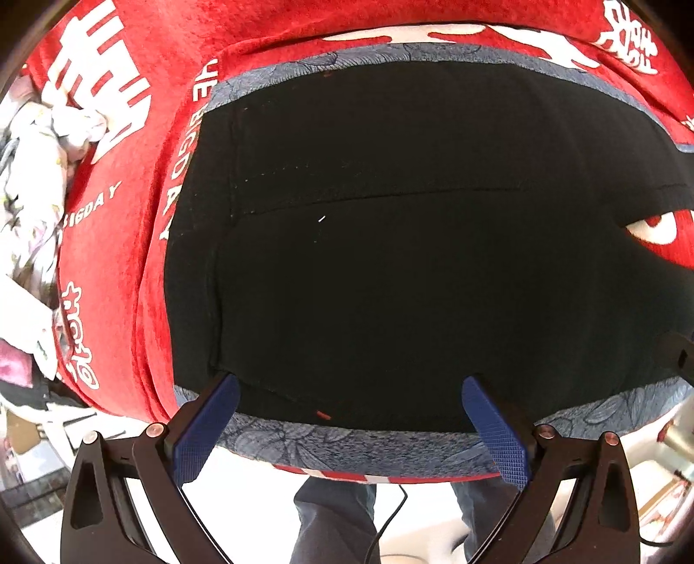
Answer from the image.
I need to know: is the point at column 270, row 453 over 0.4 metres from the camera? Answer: No
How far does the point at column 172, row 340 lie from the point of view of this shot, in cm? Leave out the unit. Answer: 18.7
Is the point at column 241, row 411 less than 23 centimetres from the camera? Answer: Yes
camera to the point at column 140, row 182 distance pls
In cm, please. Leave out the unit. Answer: 24.7
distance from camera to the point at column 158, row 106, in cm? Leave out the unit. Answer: 25.2
